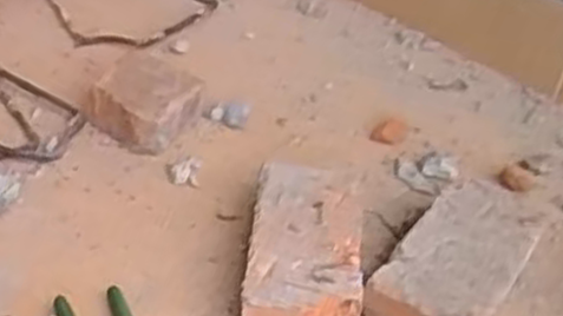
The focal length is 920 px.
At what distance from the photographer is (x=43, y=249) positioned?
0.694 metres

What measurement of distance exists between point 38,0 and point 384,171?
0.435 m

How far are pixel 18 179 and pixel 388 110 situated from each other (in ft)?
1.199

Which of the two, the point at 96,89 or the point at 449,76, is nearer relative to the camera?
the point at 96,89

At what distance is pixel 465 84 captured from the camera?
96.0cm

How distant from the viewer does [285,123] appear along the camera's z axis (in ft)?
2.839

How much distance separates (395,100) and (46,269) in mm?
403

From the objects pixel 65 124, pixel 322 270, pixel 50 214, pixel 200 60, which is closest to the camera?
pixel 322 270

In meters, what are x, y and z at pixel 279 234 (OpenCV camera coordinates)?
(-0.002, 0.056, 0.677)

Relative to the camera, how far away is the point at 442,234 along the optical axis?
0.700 meters

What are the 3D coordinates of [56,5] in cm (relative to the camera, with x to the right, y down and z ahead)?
(-24.1, -16.3, 98.8)

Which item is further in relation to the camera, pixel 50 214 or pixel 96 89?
pixel 96 89

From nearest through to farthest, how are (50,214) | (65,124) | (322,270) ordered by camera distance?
(322,270), (50,214), (65,124)

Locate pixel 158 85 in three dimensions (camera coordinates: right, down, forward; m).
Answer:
(-0.110, -0.065, 0.824)

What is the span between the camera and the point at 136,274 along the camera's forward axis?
2.251 feet

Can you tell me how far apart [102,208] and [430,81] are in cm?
38.7

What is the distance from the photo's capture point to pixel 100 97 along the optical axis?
2.645ft

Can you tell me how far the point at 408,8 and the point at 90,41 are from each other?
36.7 centimetres

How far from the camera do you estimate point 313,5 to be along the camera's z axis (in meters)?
1.041

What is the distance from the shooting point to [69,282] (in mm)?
669

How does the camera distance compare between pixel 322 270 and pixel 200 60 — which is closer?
pixel 322 270

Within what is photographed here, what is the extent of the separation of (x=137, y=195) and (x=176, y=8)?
12.90 inches

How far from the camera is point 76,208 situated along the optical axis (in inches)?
29.04
